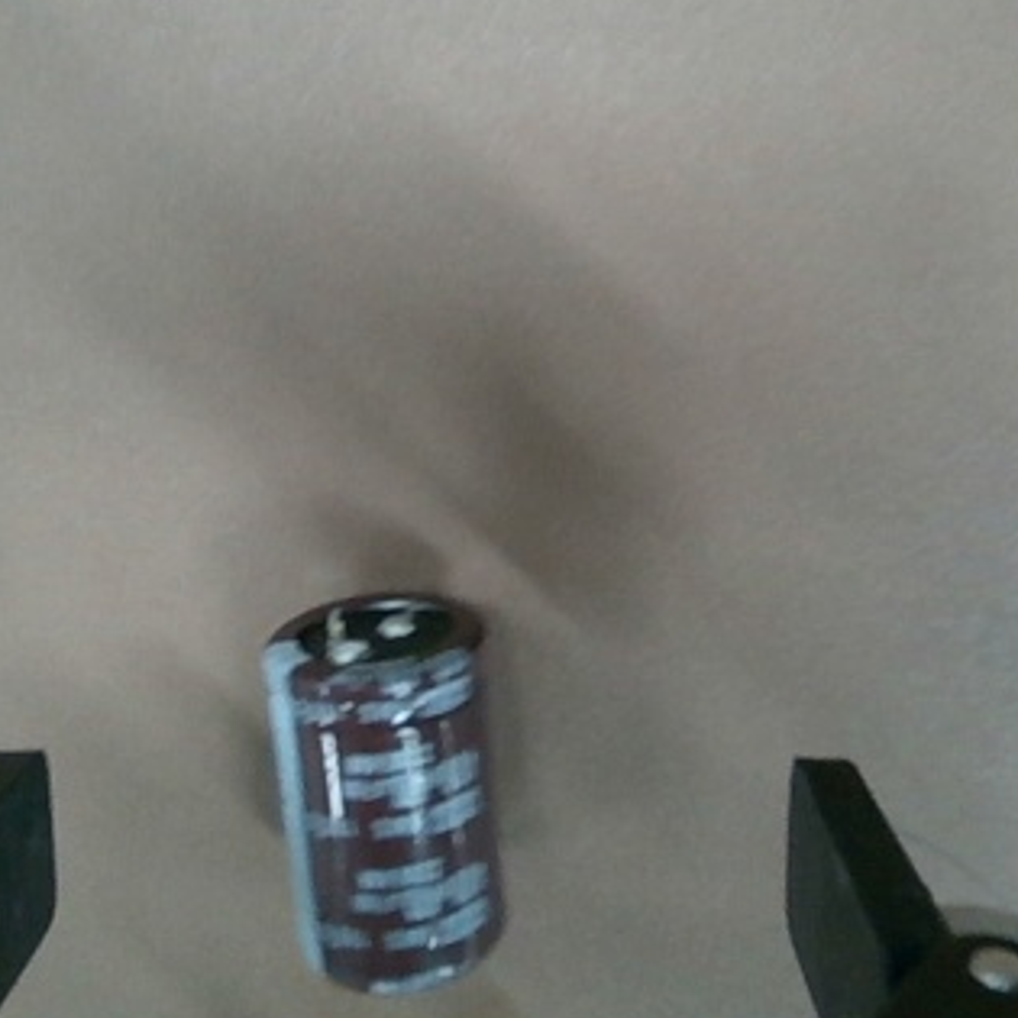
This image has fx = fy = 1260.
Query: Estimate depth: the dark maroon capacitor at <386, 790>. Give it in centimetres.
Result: 16.2 cm.
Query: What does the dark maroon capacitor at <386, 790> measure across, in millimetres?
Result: 27 mm.
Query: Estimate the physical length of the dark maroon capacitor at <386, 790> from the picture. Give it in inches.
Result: 2.1 in.
